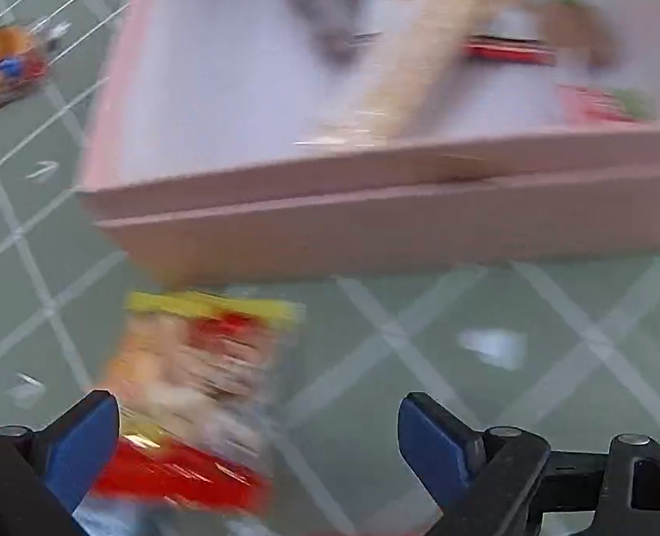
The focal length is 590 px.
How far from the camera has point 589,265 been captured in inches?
7.63

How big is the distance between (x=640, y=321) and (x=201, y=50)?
0.216 m

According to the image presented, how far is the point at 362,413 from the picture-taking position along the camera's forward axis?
18.8cm

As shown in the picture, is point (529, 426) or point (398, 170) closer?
point (398, 170)

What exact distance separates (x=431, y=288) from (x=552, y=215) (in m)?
0.051

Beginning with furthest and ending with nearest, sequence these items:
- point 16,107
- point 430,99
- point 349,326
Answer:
point 16,107, point 430,99, point 349,326

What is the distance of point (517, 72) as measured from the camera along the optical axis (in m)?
0.232

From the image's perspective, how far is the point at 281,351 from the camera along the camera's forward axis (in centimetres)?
20.2

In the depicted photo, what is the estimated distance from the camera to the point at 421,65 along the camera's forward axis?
20.7 centimetres

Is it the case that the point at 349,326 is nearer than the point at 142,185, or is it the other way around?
the point at 142,185

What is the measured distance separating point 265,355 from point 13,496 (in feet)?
0.421

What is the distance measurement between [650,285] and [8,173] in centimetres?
29.4

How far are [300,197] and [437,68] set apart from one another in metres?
0.087

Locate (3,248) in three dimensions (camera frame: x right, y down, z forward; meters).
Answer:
(-0.153, -0.009, 0.246)

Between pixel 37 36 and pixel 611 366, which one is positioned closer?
pixel 611 366

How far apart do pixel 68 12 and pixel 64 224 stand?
164 mm

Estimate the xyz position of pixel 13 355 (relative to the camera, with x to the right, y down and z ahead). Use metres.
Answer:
(-0.132, 0.038, 0.220)

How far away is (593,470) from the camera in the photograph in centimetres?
8.3

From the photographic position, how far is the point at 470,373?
7.37 inches

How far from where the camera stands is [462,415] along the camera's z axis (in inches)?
7.17

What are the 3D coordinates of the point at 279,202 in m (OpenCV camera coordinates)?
(-0.014, -0.018, 0.165)

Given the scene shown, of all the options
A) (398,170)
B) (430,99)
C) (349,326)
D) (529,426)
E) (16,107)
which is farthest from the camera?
(16,107)

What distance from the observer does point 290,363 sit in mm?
199
